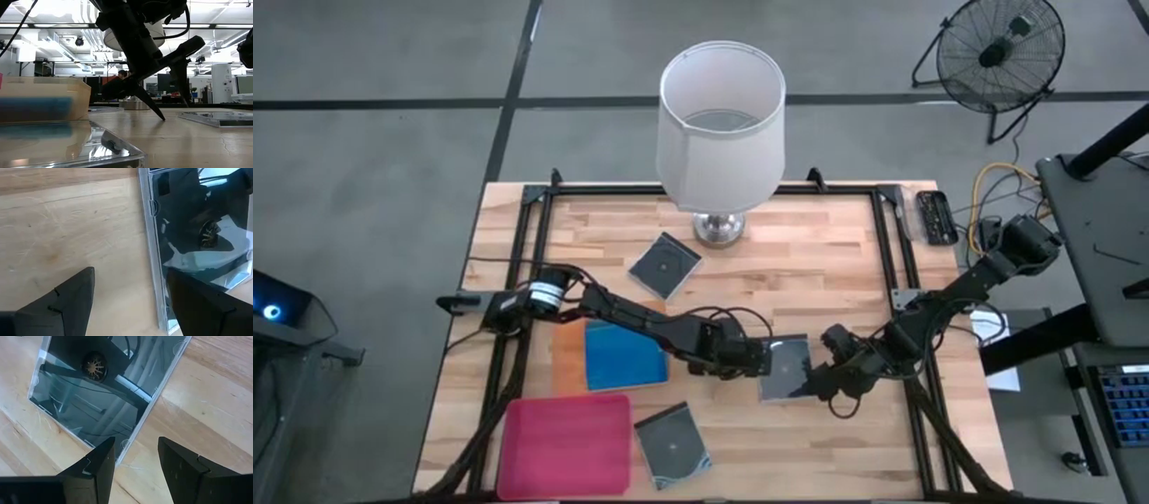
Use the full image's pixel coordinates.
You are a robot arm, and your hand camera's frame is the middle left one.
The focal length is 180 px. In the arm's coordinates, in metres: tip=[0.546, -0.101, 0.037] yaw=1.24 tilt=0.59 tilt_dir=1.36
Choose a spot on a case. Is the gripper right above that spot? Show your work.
Case: at (202, 226)
Going straight down, the gripper lands at: (121, 269)
Gap right in the image ~ 0.076 m
Gap up in the image ~ 0.022 m
Image right, in the arm's axes = (cos(yaw), sin(yaw)) = (cos(1.24), sin(1.24)) = (0.325, 0.946)
Image up, in the arm's axes = (-sin(yaw), cos(yaw)) = (-0.946, 0.325)
Move = gap right * image right + gap up * image up = 0.076 * (0.325, 0.946) + 0.022 * (-0.946, 0.325) = (0.004, 0.079) m
New position = tip + move = (0.546, -0.101) + (0.004, 0.079) = (0.550, -0.022) m
Length of the move = sqrt(0.004**2 + 0.079**2) = 0.079 m
Lined up (within 0.02 m)? 0.079 >= 0.02, so no
